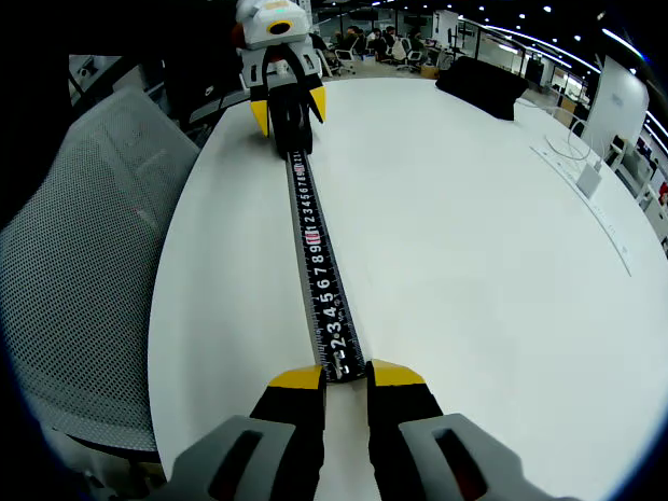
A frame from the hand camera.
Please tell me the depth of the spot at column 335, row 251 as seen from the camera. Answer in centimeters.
17.3 cm from the camera.
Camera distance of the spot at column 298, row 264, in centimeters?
Looks like 16.5 cm.
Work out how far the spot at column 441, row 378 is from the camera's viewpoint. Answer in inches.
I'd estimate 4.4 in.
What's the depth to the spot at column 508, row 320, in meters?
Around 0.125 m.
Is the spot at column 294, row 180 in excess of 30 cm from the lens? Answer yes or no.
No
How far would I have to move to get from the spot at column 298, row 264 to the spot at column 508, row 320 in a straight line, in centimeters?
Just about 16.2 cm.
